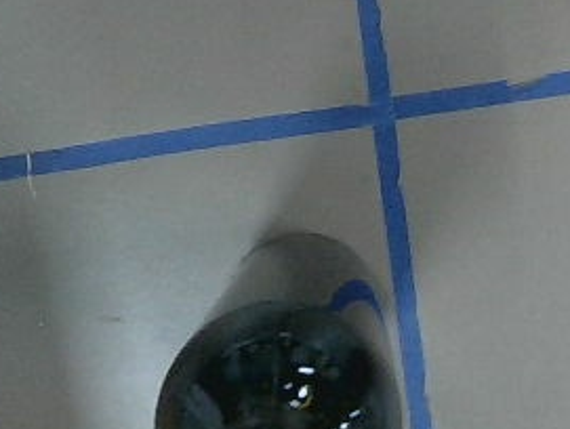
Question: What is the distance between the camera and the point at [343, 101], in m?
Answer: Roughly 0.415 m

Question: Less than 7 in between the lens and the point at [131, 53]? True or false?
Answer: False

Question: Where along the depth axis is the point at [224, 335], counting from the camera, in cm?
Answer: Roughly 27.7 cm

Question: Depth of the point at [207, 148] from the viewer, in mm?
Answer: Roughly 422 mm

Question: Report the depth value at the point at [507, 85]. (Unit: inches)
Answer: Roughly 16.1 in

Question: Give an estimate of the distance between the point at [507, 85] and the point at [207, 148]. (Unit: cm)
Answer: Roughly 13.2 cm

